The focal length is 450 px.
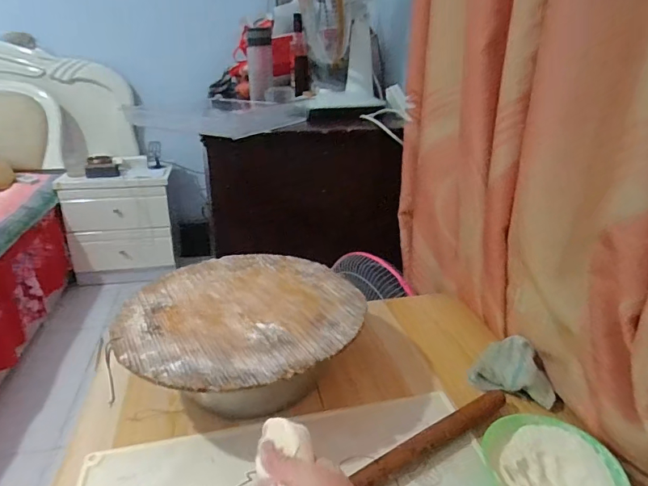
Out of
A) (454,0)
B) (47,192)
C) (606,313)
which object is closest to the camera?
(606,313)

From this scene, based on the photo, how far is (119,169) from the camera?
6.610 feet

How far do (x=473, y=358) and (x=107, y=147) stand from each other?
202.6 centimetres

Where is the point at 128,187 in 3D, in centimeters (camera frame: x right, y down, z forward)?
(-85.5, -24.2, 198.6)

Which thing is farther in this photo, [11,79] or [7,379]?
[11,79]

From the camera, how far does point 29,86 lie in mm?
2075

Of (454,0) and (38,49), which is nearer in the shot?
(454,0)

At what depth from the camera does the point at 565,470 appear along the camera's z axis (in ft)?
1.728

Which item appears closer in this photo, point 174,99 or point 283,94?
point 283,94

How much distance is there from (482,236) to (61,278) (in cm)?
181.2

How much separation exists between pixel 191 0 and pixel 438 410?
2120mm

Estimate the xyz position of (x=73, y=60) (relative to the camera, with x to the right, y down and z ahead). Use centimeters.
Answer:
(-117.4, -85.9, 212.8)

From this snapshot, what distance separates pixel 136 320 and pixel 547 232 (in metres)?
0.594

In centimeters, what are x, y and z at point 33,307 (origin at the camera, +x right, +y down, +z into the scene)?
(-101.5, 22.5, 158.5)

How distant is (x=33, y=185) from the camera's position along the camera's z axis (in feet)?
5.877

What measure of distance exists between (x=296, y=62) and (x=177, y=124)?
2.747 feet

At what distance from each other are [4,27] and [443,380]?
8.029 feet

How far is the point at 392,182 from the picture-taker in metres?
1.259

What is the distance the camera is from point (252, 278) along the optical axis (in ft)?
2.532

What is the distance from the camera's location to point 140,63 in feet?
6.967

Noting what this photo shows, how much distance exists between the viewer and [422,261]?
3.521 feet

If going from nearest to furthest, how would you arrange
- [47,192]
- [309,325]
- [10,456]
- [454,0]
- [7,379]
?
[309,325]
[454,0]
[10,456]
[7,379]
[47,192]

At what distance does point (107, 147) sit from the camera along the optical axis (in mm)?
2192
